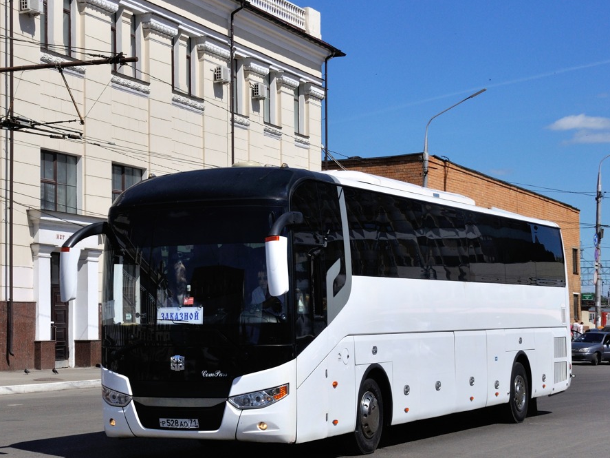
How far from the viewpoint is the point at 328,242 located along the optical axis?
11.2 m

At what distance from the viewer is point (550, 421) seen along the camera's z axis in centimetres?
1674

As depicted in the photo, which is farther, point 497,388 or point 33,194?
point 33,194

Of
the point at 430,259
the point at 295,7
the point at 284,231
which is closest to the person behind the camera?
the point at 284,231

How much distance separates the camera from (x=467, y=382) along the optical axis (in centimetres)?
1450

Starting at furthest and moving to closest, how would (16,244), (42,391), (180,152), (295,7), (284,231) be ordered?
(295,7), (180,152), (16,244), (42,391), (284,231)

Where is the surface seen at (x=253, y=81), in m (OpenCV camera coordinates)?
(-1.98, -5.66, 41.14)

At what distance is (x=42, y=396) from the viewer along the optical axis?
22.3m

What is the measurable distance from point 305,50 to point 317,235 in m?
34.5

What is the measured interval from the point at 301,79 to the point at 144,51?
10.9 metres

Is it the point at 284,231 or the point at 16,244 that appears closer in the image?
the point at 284,231

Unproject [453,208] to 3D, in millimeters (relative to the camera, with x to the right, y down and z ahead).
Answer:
(2044, -284, 14794)

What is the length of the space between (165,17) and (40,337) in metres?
11.9

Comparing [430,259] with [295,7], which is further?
[295,7]

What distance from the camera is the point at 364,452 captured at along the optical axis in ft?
38.7

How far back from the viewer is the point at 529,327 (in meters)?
17.0

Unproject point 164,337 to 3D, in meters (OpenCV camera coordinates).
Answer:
(-1.40, 1.08, 10.66)

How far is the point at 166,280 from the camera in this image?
10764 mm

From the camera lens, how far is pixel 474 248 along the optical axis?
49.7 feet

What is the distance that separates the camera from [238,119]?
4001 cm

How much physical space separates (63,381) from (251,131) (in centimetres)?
1739

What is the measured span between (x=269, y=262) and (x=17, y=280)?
20.8 m

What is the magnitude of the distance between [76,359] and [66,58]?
29.1 ft
